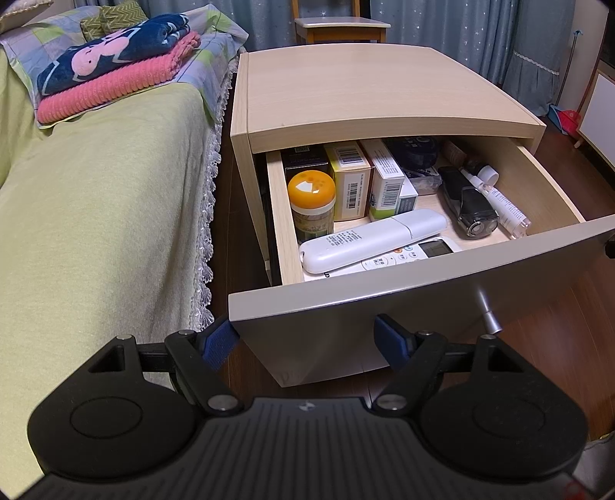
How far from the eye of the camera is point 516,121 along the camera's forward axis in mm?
247

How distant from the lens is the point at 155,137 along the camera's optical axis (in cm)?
39.6

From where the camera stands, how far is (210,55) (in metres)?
0.742

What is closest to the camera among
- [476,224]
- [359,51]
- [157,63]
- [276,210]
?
[276,210]

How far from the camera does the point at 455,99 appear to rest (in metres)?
0.270

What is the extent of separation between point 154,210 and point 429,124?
351 mm

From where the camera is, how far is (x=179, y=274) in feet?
1.361

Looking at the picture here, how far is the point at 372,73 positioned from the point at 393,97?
0.083 metres

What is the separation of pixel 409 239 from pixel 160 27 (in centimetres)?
74.8

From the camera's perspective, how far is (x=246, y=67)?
35.9 centimetres

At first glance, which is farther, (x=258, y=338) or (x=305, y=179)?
(x=305, y=179)

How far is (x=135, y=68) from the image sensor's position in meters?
0.510

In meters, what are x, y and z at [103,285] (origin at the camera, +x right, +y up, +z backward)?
(-0.216, -0.035, -0.238)

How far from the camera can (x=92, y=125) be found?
0.460m

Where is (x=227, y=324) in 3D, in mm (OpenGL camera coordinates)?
(-35, -30, -111)

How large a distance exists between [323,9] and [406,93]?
1.347 m

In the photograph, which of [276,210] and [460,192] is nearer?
[276,210]

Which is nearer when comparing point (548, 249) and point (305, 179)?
point (548, 249)

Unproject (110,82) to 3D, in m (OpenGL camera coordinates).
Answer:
(-0.519, 0.432, -0.501)

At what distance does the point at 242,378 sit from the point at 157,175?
414 millimetres

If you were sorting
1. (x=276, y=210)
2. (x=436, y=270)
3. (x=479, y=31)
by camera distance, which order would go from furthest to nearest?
(x=479, y=31) > (x=276, y=210) > (x=436, y=270)

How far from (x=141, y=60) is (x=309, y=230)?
0.699 m

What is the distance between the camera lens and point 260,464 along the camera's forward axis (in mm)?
43
